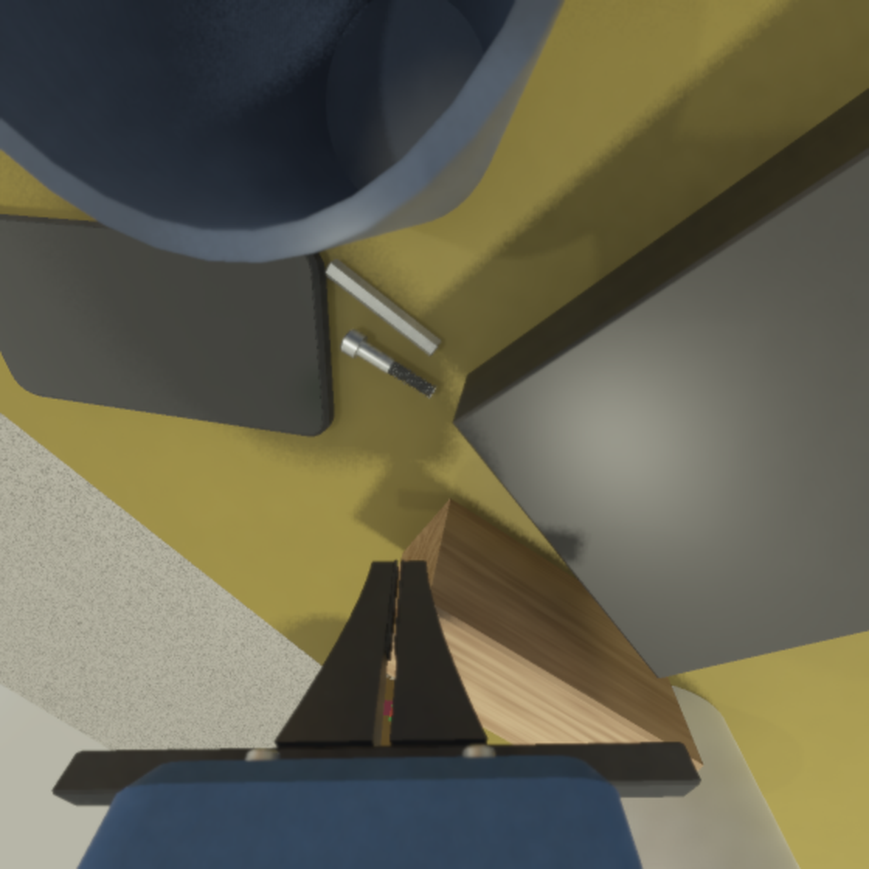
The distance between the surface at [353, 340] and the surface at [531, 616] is 0.115 m.
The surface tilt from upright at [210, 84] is 8°.
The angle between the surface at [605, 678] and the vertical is 0°.
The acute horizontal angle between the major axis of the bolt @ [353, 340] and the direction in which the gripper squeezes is 31°.
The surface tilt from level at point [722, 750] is 89°.
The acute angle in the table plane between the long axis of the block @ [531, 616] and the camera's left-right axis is 33°.
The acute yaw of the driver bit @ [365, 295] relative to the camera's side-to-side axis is 36°.
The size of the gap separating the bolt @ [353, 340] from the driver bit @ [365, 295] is 0.007 m.
